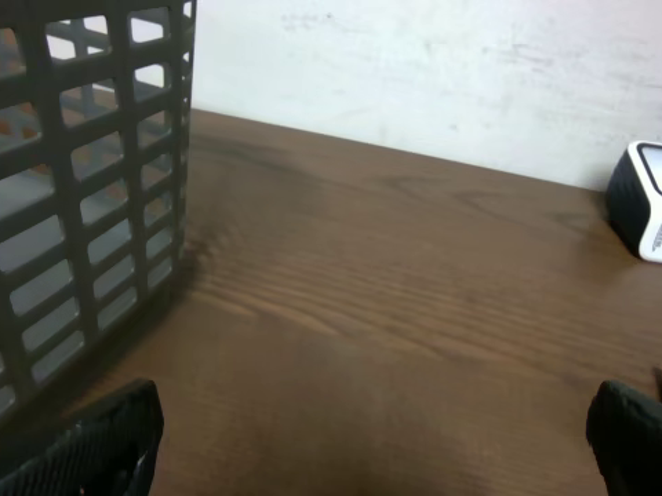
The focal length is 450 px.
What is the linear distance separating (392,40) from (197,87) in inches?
10.54

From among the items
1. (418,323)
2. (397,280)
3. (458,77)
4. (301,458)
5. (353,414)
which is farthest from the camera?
(458,77)

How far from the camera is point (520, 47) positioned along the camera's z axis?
1.621 feet

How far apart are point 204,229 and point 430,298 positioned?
0.203 metres

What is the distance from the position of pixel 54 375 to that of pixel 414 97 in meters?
0.476

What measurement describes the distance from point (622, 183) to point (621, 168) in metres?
0.019

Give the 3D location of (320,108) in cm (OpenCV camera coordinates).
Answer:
(-1.2, -18.3, 59.1)

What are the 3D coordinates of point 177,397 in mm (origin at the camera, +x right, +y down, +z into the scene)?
(-88, 86, 265)

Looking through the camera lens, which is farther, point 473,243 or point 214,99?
point 214,99

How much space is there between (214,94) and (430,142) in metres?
0.297

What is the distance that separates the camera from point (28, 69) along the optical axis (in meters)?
0.152

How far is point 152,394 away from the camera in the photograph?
98 millimetres

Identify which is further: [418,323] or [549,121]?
[549,121]

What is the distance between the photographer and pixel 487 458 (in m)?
0.249

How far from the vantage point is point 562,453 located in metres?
0.254

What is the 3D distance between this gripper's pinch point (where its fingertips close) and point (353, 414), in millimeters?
183

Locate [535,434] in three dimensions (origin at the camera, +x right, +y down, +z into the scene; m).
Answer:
(0.126, 0.115, 0.263)

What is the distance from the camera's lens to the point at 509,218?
18.75 inches

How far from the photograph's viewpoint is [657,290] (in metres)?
0.396

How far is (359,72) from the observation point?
0.555 metres

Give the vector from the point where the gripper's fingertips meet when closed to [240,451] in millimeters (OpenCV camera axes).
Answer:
(-55, 74, 147)

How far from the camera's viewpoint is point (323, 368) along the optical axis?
291 millimetres

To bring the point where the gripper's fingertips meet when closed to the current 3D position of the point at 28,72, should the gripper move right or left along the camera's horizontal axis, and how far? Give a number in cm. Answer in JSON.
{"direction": "left", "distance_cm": 10.5}

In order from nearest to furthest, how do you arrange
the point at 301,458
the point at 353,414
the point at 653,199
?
1. the point at 301,458
2. the point at 353,414
3. the point at 653,199

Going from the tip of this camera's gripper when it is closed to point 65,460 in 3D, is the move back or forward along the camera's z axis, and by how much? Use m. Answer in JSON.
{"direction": "back", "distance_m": 0.024}

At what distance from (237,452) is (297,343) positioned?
3.24 inches

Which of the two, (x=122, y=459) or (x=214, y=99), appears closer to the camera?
(x=122, y=459)
